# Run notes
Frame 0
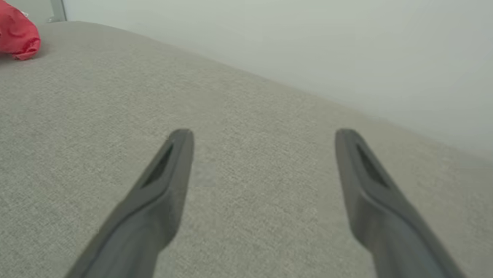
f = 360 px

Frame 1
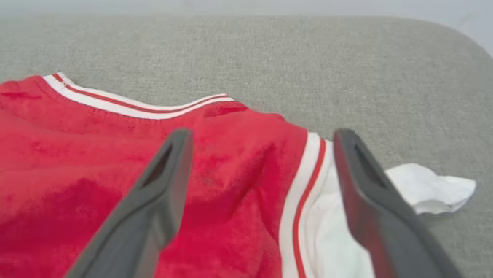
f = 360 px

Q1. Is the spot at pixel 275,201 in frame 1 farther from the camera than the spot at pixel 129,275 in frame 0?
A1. Yes

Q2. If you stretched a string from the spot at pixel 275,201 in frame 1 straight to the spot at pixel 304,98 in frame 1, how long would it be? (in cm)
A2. 11.3

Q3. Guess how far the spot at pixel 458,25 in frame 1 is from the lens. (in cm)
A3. 58.2

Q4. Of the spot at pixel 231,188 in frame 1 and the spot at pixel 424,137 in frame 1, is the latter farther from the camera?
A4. Yes

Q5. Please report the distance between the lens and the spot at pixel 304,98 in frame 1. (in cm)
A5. 28.1

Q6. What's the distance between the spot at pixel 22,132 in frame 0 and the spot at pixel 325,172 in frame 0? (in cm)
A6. 27.4

